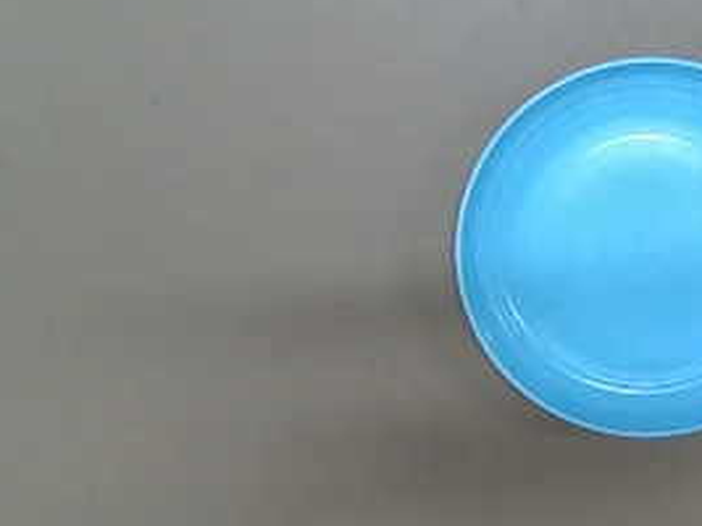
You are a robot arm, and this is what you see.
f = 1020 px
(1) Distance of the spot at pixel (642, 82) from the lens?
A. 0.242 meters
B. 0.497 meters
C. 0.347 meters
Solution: B.
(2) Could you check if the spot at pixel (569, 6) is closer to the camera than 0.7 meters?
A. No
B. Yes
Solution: B.
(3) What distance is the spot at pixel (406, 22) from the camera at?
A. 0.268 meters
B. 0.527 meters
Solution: B.
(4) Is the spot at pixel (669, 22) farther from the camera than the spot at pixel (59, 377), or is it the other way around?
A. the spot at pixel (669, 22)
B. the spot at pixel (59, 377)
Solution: B.
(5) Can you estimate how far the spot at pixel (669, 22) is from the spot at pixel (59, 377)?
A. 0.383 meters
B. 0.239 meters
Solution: A.
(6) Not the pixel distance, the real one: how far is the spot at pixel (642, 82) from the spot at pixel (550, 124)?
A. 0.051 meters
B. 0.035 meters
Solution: A.
